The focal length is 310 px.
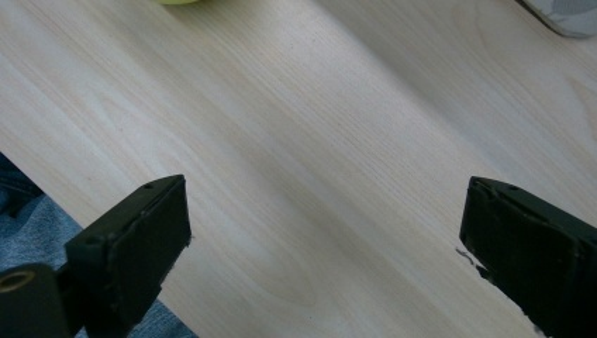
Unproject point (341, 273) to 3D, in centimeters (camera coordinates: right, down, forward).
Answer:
(2.5, 6.1, 17.6)

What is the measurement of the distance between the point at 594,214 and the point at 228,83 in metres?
0.22

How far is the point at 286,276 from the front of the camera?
0.580 ft

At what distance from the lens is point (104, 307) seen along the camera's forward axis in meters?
0.06

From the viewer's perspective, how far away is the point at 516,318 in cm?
17.4

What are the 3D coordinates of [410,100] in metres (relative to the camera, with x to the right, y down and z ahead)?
(0.065, -0.040, 0.178)

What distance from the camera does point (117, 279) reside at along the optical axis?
0.199 feet

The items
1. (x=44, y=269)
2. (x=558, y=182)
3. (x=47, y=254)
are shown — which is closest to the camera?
(x=44, y=269)

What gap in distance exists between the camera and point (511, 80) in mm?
176

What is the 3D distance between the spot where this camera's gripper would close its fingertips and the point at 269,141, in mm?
74

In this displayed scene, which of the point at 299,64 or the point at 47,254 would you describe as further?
the point at 47,254

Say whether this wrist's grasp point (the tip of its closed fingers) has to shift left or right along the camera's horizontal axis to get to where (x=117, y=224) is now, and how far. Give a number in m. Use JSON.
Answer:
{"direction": "left", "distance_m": 0.047}

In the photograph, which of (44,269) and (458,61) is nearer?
(44,269)

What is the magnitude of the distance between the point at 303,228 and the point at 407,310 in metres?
0.08

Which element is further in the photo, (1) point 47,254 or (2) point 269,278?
(1) point 47,254

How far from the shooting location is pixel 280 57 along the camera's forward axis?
18.0cm

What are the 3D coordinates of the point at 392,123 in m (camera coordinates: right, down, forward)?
(0.055, -0.026, 0.178)

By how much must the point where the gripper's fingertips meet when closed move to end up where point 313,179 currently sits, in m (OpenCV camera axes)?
(0.000, 0.000, 0.065)

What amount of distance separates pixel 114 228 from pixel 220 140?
0.12m

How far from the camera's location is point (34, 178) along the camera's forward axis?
0.595 ft

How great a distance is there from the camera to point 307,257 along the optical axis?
0.18m

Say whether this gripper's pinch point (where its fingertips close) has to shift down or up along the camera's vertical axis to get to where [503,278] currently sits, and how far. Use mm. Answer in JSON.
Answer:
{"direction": "down", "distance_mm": 21}

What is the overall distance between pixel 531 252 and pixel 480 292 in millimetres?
130

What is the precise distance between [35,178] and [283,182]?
0.15 meters

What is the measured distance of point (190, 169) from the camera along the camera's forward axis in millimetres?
179

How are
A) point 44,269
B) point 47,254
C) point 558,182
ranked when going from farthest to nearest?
1. point 47,254
2. point 558,182
3. point 44,269

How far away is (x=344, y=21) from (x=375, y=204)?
0.356ft
